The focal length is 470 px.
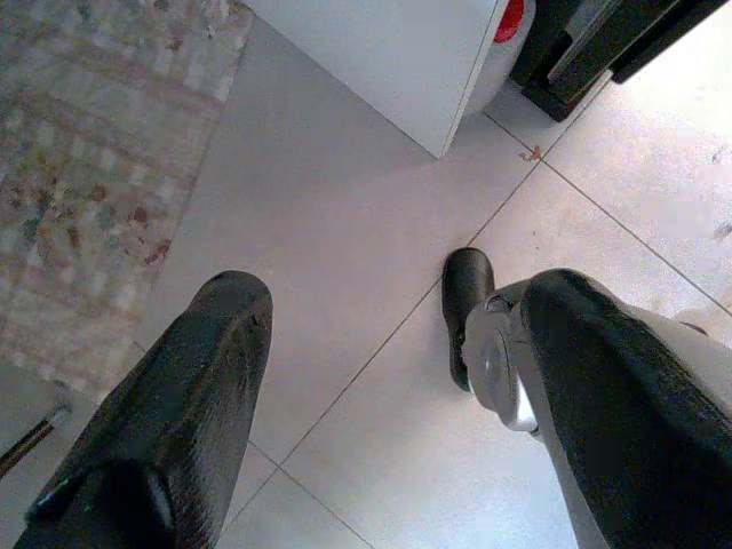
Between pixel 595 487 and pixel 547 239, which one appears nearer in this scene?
pixel 595 487

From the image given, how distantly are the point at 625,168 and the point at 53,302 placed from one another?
83.0 cm

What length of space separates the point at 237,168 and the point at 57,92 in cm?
29.1

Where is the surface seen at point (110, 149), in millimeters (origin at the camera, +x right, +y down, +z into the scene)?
(-375, -180, 669)

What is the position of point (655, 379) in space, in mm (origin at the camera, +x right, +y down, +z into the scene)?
(40, 15, 64)

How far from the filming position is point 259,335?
0.303ft

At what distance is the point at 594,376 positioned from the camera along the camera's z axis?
75mm

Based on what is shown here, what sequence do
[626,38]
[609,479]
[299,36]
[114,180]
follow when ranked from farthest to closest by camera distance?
[114,180]
[299,36]
[626,38]
[609,479]

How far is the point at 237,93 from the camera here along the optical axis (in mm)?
646

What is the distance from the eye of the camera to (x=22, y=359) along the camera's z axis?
2.308ft

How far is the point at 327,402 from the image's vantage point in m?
0.663

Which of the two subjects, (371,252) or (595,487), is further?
(371,252)

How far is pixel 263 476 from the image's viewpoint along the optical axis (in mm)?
687

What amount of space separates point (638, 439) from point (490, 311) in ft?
1.156

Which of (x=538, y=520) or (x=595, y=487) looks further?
(x=538, y=520)

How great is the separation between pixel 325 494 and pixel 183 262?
398 millimetres

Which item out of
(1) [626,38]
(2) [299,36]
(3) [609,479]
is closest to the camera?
(3) [609,479]

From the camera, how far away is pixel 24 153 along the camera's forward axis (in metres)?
0.680

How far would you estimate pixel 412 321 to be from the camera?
25.19 inches

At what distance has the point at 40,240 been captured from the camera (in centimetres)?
68.7

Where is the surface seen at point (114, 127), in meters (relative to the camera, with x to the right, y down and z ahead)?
(-0.367, -0.210, 0.666)

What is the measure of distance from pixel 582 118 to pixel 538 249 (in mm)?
178

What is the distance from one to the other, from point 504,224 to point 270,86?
0.372m
